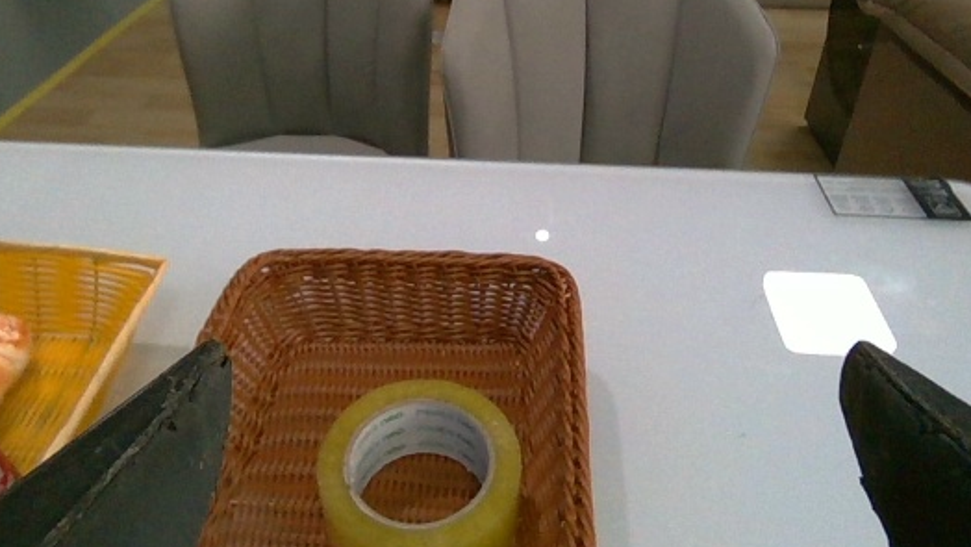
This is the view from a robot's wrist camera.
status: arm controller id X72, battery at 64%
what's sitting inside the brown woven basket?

a roll of tape

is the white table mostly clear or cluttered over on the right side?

clear

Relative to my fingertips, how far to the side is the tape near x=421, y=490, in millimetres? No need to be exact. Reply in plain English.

The lateral offset of the tape near x=421, y=490 from the gripper fingertips is 42 mm left.

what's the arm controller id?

it's X72

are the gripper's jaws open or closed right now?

they're wide open

